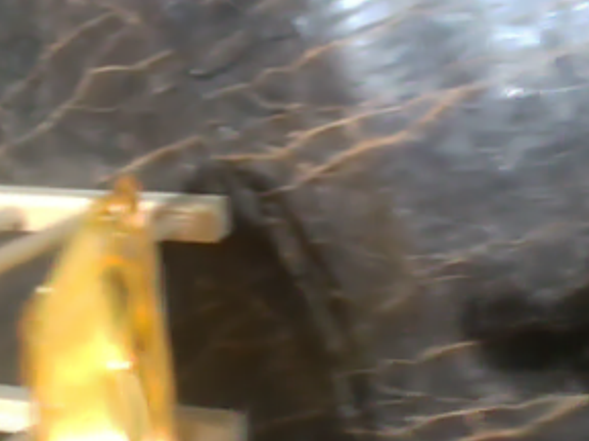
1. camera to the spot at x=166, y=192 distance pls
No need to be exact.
45 centimeters
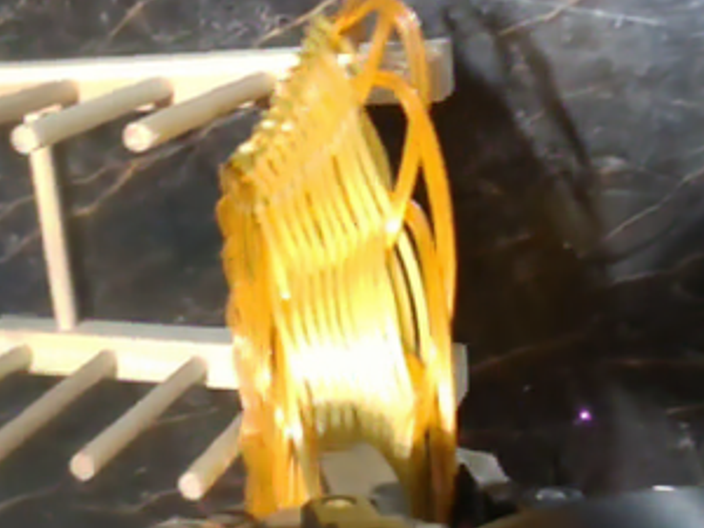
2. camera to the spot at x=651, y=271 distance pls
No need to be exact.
38 centimeters
